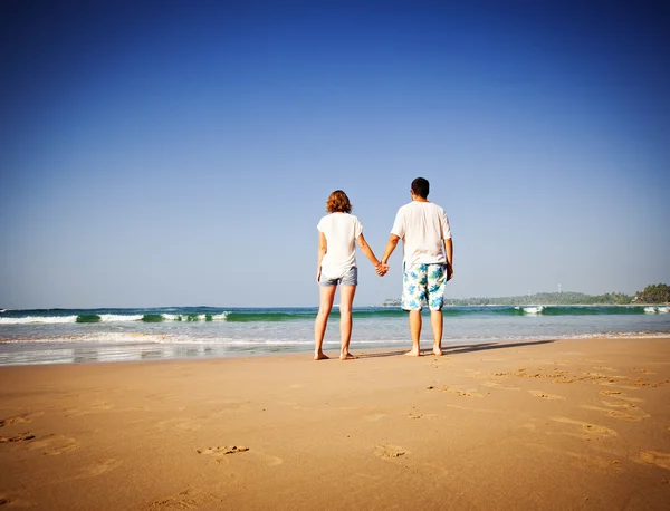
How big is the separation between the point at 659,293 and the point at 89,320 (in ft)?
195

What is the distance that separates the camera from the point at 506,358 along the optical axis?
464cm

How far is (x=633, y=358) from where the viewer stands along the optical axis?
14.3ft

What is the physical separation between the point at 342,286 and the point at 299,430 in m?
3.25

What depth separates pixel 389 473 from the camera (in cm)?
157

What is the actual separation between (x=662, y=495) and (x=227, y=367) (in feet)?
13.1

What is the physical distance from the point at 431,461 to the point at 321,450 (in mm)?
487

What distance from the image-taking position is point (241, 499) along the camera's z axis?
139cm

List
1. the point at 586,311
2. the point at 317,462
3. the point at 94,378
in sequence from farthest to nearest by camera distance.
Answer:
the point at 586,311
the point at 94,378
the point at 317,462

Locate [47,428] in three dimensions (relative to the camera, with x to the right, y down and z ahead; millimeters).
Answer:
(-1575, 951, 2236)

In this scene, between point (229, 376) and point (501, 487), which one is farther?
point (229, 376)

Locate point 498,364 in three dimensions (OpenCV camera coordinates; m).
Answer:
(1.68, 1.12, 4.19)

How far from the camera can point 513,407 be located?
2.43m

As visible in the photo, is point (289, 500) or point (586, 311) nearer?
point (289, 500)

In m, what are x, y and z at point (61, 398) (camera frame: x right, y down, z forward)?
(-1.99, 1.05, 2.98)

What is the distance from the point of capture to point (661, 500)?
1.32m

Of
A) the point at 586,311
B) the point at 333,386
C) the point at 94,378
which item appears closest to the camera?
the point at 333,386

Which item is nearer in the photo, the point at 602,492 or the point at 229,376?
the point at 602,492

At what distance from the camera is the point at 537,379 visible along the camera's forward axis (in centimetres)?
327

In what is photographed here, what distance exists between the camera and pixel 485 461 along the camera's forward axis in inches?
65.1

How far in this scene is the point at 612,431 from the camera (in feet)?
6.48

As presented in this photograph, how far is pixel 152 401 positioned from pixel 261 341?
6281 millimetres

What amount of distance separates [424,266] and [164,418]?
3.71 meters
